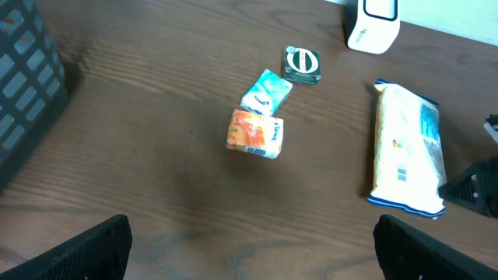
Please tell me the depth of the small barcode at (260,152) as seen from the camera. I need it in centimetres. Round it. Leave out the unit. 35
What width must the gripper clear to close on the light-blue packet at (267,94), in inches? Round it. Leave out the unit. 2
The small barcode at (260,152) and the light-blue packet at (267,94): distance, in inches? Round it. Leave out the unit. 4
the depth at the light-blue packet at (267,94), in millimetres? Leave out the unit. 378
